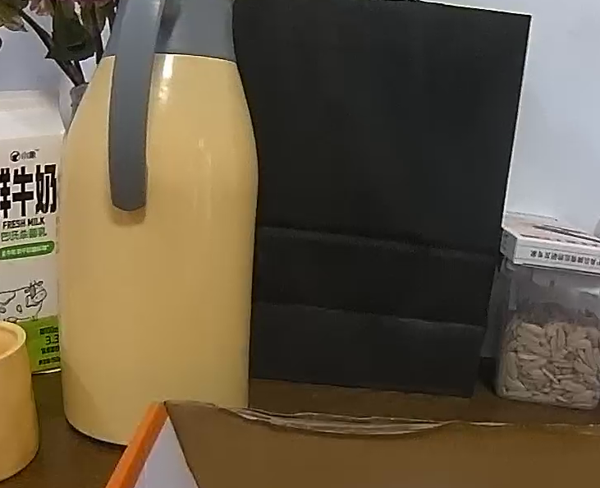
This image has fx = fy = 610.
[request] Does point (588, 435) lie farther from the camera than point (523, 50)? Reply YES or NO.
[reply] NO
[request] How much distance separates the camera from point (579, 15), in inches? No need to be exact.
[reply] 22
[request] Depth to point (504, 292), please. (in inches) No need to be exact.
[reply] 20
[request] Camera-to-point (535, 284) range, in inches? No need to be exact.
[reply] 19
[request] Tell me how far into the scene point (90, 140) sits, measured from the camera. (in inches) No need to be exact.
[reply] 14
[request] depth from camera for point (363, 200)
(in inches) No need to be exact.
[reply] 19
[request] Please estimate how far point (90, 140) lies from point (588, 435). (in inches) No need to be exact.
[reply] 13
